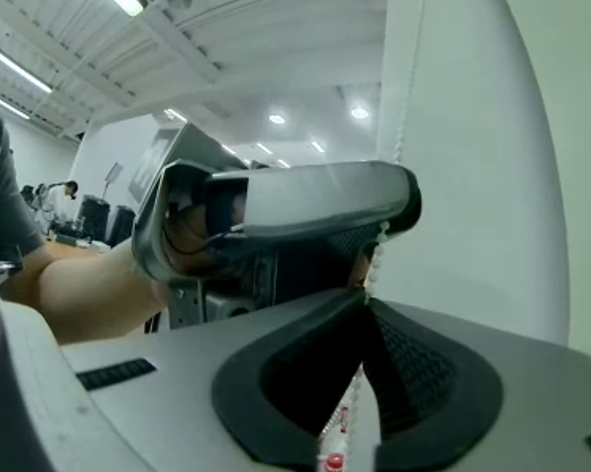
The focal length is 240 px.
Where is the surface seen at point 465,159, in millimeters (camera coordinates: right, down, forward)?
(193, -82, 218)

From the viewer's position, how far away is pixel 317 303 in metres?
0.101

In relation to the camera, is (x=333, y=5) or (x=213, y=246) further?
(x=333, y=5)

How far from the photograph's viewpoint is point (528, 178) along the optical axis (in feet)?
0.588

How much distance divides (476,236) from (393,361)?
202 mm

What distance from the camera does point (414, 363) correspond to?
0.248 ft

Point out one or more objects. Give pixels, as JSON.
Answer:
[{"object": "chain", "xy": [357, 382]}]

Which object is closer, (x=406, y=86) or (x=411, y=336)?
(x=411, y=336)

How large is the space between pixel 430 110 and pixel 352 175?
0.238 m

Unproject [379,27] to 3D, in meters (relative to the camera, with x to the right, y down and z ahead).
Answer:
(0.481, -1.356, 1.114)

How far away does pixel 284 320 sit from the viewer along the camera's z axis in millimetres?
90

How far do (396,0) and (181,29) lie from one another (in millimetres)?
2105

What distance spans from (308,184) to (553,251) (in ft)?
0.898

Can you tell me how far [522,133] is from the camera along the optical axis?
7.09 inches

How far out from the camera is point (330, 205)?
101mm

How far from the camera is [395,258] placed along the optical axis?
10.00 inches

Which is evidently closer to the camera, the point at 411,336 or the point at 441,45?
the point at 411,336

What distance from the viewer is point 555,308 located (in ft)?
0.534
